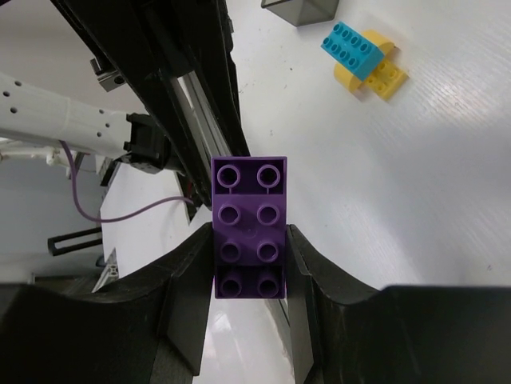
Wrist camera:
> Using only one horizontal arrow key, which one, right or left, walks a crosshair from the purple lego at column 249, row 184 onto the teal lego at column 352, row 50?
right
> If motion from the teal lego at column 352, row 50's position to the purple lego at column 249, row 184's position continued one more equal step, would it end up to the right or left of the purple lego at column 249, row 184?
left
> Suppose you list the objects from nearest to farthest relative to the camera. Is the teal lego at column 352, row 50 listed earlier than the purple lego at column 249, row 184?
no
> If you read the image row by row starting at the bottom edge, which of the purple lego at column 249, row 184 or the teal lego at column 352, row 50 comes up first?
the purple lego
